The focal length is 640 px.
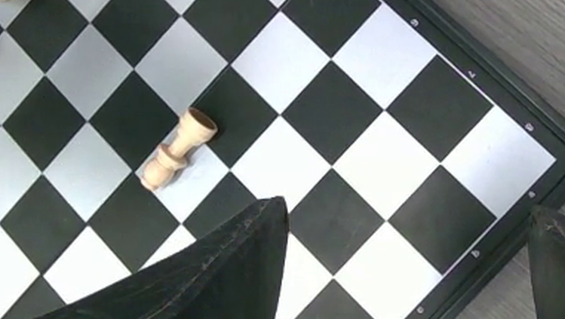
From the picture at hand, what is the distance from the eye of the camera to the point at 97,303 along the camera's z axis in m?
0.095

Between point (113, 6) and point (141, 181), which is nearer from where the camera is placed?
point (141, 181)

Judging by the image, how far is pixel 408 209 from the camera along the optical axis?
0.933ft

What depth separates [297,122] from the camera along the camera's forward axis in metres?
0.306

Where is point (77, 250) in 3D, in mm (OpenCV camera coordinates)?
(-98, 45, 344)

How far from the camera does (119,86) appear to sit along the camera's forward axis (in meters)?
0.341

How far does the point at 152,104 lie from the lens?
1.095ft

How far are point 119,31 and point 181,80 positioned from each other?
0.142ft

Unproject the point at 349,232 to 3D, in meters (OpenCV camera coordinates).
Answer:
(0.031, 0.033, 0.294)

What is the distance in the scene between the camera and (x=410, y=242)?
28.4cm

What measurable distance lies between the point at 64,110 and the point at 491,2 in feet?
0.724

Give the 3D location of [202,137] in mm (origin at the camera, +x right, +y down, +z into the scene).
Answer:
(-35, -10, 311)

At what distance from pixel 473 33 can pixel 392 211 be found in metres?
0.095

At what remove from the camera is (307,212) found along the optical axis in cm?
30.2

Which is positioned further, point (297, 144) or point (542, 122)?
point (297, 144)

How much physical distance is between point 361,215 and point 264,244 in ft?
0.538

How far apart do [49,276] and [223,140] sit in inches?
4.47

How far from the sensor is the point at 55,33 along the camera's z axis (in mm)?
356

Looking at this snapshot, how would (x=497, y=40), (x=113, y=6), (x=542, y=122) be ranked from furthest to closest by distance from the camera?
(x=113, y=6)
(x=497, y=40)
(x=542, y=122)

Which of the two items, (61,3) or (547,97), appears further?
(61,3)

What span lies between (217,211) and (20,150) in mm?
113

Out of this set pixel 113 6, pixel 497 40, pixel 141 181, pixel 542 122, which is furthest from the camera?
pixel 113 6

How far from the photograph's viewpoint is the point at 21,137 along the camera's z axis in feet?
1.181
